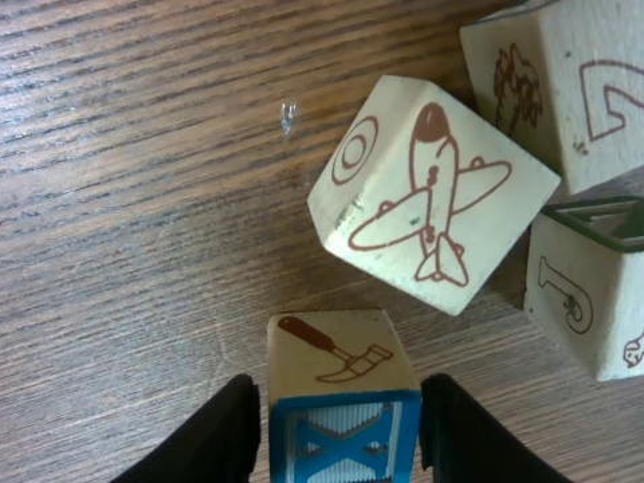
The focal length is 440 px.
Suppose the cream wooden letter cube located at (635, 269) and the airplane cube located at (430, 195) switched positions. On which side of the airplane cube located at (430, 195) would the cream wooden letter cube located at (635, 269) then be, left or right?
left
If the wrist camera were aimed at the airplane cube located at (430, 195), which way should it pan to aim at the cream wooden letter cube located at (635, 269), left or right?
right
